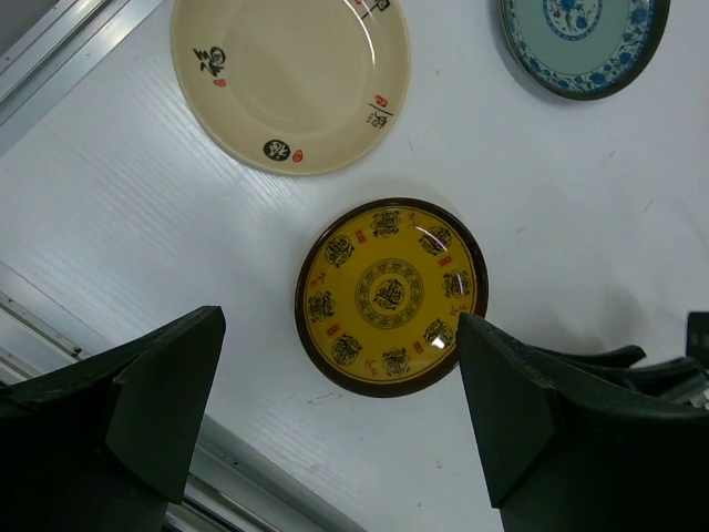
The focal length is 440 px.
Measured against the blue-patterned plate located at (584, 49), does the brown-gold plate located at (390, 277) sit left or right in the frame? Left
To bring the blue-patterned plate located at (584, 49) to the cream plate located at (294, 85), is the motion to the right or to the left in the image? Left
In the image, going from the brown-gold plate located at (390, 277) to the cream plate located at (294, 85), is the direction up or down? Up
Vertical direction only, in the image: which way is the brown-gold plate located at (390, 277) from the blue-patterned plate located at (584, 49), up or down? Down
